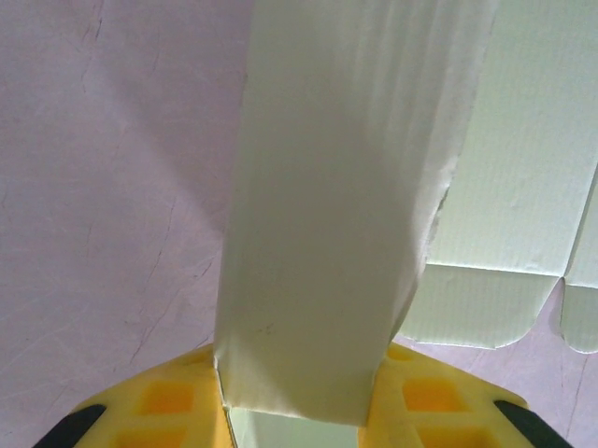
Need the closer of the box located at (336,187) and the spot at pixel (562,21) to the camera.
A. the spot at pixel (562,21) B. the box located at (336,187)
B

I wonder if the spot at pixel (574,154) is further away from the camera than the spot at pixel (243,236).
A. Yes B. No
A

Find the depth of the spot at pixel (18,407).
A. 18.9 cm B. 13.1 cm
A

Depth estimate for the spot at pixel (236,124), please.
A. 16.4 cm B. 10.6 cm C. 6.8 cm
A

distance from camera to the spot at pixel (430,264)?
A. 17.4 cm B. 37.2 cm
A

